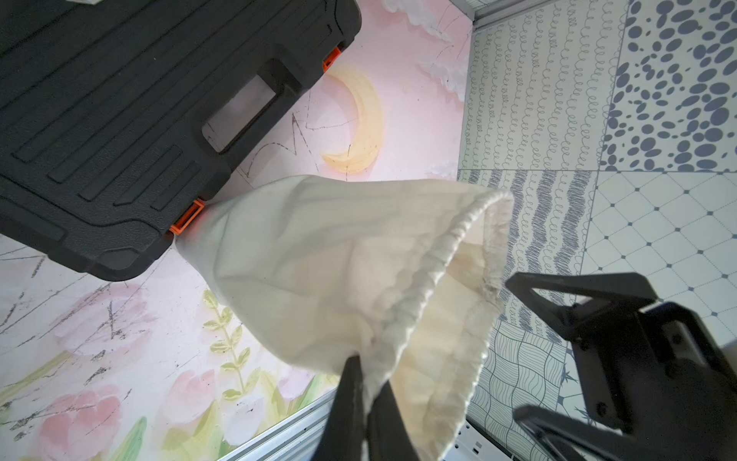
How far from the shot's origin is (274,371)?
0.391 metres

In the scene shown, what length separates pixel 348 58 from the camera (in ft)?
1.295

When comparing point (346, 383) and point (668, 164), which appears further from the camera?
point (668, 164)

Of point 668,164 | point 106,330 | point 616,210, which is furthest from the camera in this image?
point 616,210

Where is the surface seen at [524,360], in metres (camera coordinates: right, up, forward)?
(0.396, -0.314, 0.634)

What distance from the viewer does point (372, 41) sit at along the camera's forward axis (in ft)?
1.372

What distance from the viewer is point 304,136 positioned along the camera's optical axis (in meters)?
0.366

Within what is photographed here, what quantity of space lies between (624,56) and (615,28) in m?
0.054

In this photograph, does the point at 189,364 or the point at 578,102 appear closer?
the point at 189,364

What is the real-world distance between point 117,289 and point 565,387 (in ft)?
2.662

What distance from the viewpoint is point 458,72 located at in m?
0.586

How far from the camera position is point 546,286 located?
0.568 feet

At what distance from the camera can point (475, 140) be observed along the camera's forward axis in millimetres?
688

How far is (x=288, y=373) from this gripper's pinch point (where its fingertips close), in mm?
375

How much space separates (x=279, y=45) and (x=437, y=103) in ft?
1.291

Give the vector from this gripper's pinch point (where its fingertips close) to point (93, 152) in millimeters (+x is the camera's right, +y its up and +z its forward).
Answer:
(-189, 97, 84)

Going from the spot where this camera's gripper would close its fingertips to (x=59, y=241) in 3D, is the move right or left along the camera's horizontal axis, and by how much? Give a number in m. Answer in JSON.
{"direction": "left", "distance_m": 0.208}

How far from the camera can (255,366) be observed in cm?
36.9

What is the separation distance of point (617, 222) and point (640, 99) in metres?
0.206

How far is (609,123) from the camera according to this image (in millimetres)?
489

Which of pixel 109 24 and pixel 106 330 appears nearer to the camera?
pixel 109 24

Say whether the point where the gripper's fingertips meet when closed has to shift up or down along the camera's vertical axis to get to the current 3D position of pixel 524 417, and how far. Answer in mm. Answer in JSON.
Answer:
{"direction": "down", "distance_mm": 39}

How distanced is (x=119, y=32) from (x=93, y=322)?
244 mm

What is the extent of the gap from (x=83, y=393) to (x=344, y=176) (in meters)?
0.374

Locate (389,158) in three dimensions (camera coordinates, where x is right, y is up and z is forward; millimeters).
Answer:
(47, 115, 483)

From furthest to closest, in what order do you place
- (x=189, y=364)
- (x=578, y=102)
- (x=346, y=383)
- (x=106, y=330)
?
(x=578, y=102) > (x=189, y=364) > (x=106, y=330) > (x=346, y=383)

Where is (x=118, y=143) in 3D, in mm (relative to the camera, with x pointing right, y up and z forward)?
(-178, 55, 187)
